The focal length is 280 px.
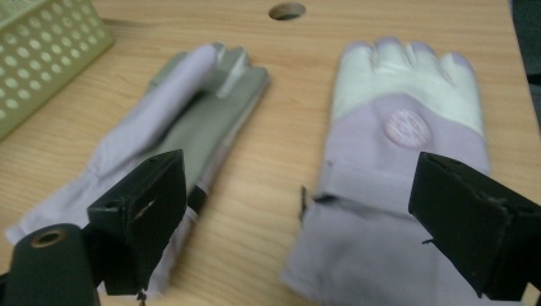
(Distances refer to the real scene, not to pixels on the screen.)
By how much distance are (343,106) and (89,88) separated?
0.957 feet

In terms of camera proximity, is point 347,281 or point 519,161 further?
point 519,161

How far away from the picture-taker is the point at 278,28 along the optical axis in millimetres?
347

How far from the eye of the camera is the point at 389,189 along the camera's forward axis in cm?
15.6

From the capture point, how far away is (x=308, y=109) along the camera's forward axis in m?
0.255

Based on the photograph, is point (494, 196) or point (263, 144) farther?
point (263, 144)

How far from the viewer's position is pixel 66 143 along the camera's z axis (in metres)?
0.272

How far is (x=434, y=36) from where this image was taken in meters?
0.296

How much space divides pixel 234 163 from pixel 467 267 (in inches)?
7.07

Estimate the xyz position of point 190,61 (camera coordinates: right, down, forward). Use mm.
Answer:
(-63, -72, 220)

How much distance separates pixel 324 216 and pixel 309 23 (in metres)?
0.268

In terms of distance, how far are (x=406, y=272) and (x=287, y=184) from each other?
99 mm

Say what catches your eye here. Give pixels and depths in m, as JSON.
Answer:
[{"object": "pale green perforated basket", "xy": [38, 51], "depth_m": 0.297}]

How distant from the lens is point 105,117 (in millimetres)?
288

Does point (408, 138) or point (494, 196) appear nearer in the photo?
point (494, 196)

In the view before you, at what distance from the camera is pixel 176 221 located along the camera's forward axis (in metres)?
0.086

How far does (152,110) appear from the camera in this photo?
0.698 feet

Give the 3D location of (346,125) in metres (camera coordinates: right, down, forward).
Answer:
(0.054, -0.019, 0.196)
